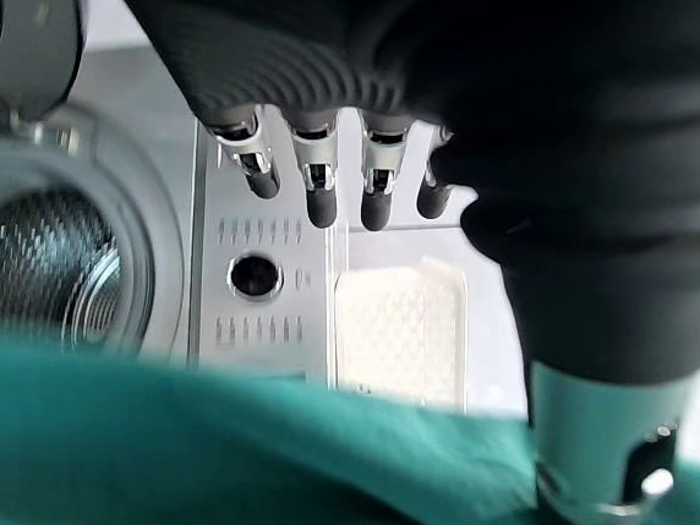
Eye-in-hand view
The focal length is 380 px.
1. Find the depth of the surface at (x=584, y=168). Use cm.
6.0cm or so.
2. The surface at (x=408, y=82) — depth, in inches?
2.8in from the camera.
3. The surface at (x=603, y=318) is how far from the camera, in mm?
It's 70mm away.
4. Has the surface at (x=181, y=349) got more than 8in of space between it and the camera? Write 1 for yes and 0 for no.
1
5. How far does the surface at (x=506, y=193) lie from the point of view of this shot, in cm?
Around 7.1cm.
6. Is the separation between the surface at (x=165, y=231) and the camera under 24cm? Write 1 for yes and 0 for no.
0
